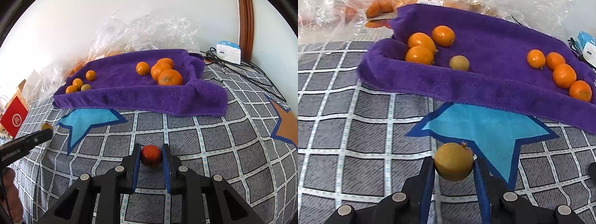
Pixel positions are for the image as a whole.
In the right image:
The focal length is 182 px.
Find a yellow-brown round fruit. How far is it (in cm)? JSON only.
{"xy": [454, 161], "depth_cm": 10.6}
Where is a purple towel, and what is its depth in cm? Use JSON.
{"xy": [486, 85], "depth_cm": 18.5}
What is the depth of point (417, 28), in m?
0.27
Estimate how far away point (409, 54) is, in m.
0.20
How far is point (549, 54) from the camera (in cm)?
28.4
